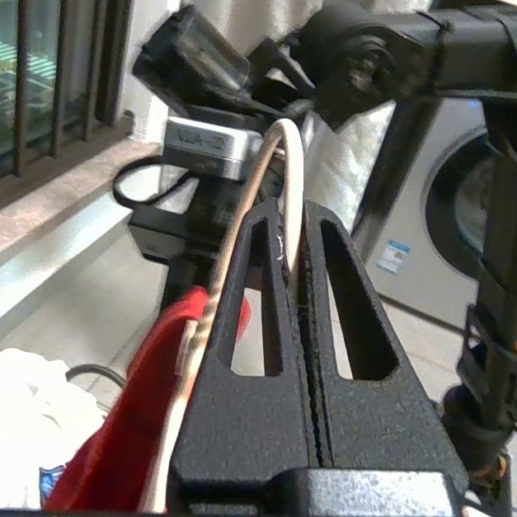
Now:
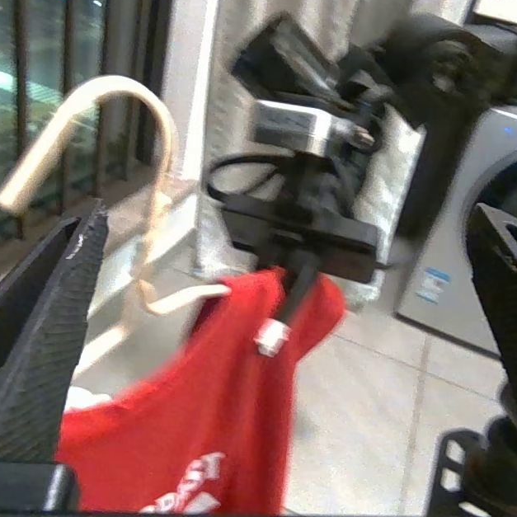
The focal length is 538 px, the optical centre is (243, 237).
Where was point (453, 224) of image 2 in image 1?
[418, 197]
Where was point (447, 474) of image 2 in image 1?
hidden
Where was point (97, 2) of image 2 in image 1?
out of view
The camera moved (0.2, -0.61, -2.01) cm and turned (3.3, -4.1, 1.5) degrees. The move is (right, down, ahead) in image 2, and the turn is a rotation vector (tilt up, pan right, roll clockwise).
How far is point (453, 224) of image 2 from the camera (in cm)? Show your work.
In image 1: (418, 197)
Lens distortion: small
Without the rotation = (418, 197) rotated by (-3.3, 4.1, -1.5) degrees = (460, 222)
Parallax in x = 460 - 453 = 7 px, too small to triangulate
Estimated depth ≈ 147.9 cm
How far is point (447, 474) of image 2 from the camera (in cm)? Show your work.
In image 1: hidden, so can't triangulate
Estimated depth ≈ 69.5 cm
